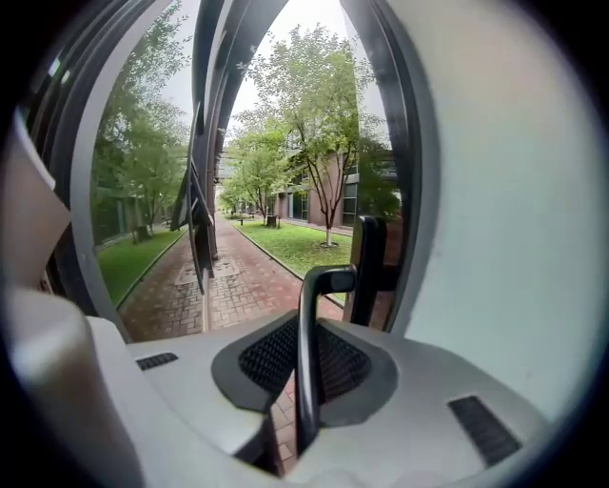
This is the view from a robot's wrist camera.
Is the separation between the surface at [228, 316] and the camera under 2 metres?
yes
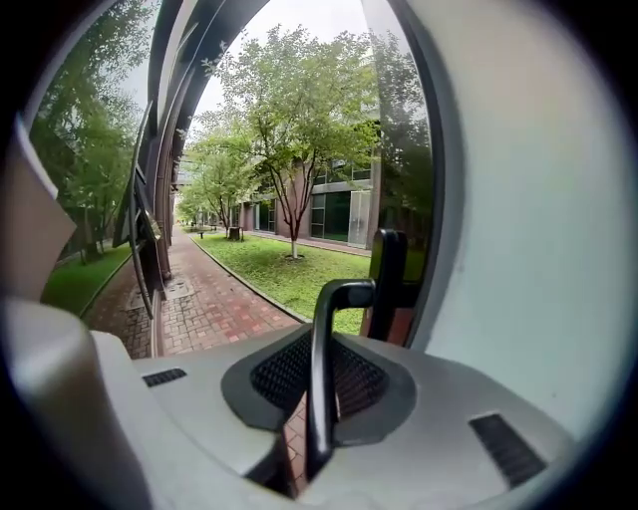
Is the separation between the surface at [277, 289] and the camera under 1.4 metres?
no
